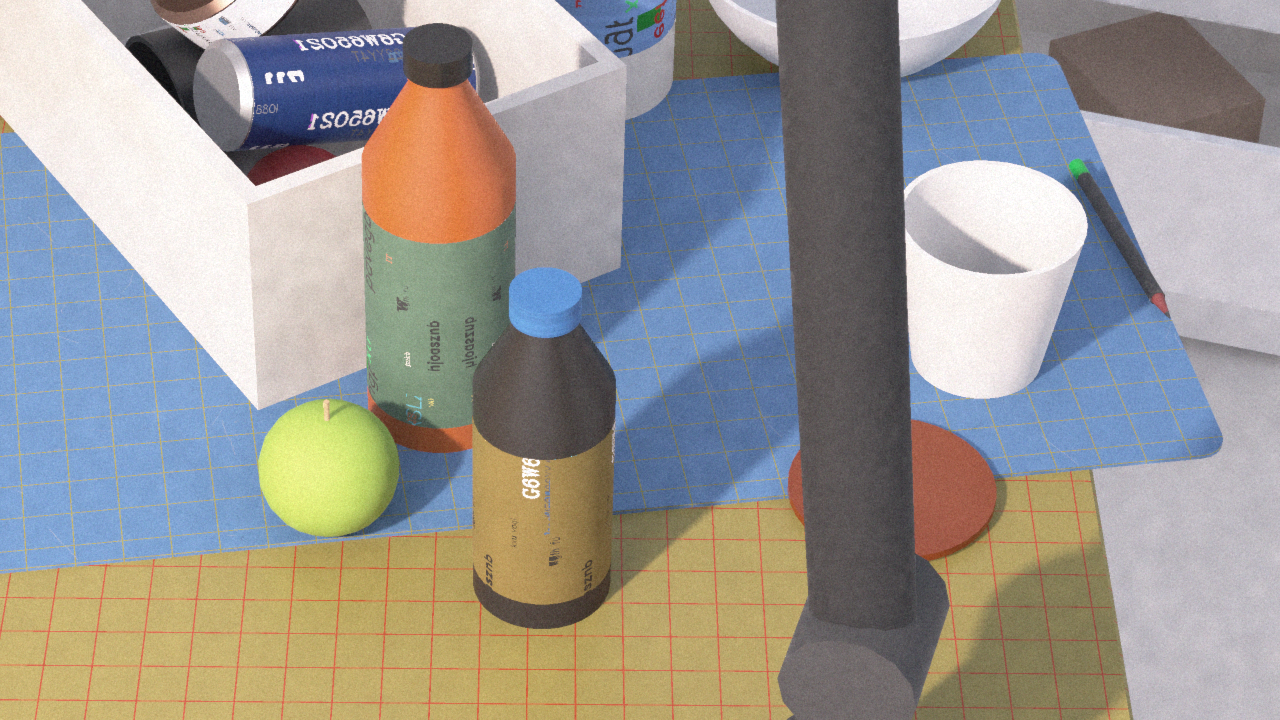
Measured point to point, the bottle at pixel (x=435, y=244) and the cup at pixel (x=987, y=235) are 0.29 m apart.
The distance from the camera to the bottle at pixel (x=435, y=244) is 1.58 m.
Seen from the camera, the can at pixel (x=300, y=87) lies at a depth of 1.71 m.
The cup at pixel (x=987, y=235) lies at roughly 1.72 m from the camera.
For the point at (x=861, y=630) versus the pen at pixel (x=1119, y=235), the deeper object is the pen at pixel (x=1119, y=235).
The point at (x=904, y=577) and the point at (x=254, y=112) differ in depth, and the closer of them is the point at (x=904, y=577).
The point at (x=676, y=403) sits 1.69 m from the camera.
